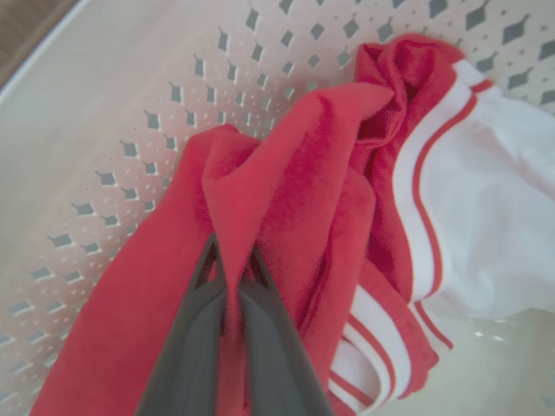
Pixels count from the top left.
| distance from camera to the spot at pixel 82,147 | 97 mm |
| distance from camera to the spot at pixel 69,271 | 124 mm |
| distance from camera to the spot at pixel 265,113 | 152 mm |
| distance from camera to the spot at pixel 63,80 | 78 mm |
| distance from camera to the spot at pixel 14,283 | 102 mm |
